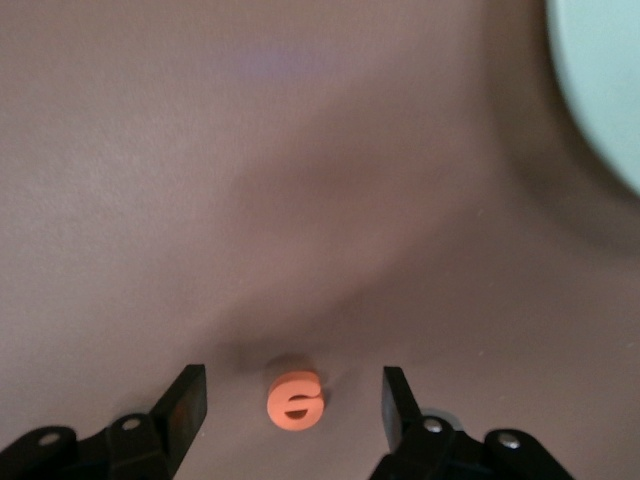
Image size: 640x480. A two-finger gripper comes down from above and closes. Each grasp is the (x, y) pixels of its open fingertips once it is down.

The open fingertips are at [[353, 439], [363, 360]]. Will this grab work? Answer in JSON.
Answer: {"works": false, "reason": "misses"}

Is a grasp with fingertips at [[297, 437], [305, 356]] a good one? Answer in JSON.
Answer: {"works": true}

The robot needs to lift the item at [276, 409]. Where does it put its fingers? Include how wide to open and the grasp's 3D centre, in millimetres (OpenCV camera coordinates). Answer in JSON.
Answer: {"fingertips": [[243, 397], [345, 397]], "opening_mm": 47, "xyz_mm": [-13, 72, 178]}

